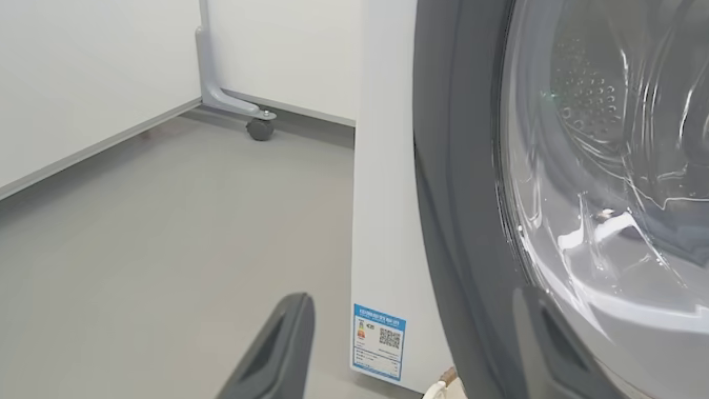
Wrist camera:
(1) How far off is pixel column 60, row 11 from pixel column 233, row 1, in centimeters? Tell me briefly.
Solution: A string stretched from pixel column 233, row 1 to pixel column 60, row 11 would measure 34.2 centimeters.
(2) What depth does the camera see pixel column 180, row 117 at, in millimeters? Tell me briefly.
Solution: The z-distance from the camera to pixel column 180, row 117 is 1365 millimeters.
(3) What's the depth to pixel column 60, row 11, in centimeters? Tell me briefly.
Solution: From the lens, pixel column 60, row 11 is about 89.8 centimeters away.
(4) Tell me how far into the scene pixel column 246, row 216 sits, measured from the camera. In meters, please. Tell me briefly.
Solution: The camera is separated from pixel column 246, row 216 by 0.984 meters.
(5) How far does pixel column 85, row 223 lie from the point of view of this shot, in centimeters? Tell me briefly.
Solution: Pixel column 85, row 223 is at a depth of 93.7 centimeters.
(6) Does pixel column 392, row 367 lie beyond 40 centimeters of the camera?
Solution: Yes.
